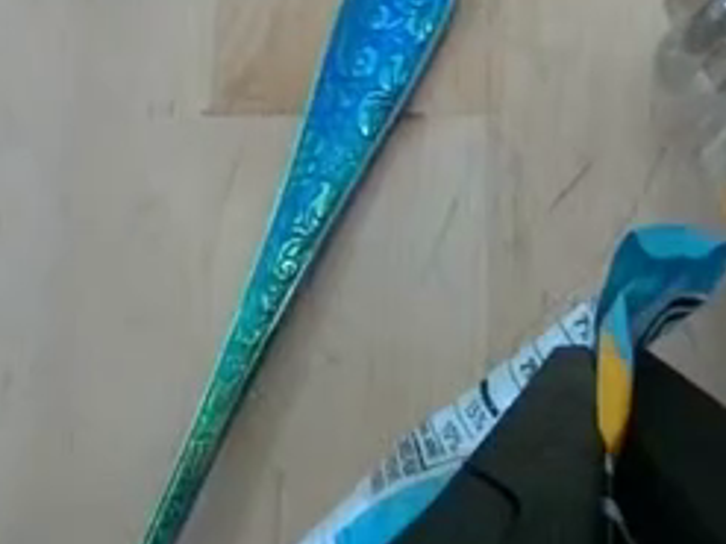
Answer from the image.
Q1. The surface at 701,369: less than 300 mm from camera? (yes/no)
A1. yes

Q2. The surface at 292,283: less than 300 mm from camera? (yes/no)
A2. yes

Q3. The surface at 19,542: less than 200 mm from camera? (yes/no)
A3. yes

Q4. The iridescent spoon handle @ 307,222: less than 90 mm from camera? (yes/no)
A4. no

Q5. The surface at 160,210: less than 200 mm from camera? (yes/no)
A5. yes

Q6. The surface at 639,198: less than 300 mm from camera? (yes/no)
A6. yes

